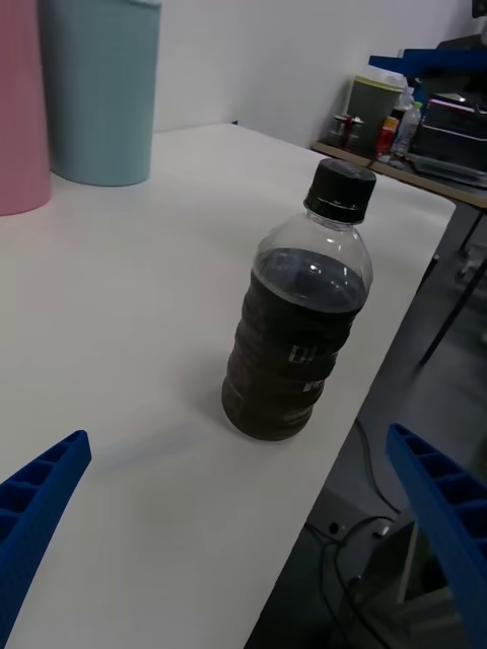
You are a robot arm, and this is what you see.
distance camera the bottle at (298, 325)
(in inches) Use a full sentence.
The bottle at (298, 325) sits 8.4 in from the camera.
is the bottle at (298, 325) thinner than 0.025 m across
no
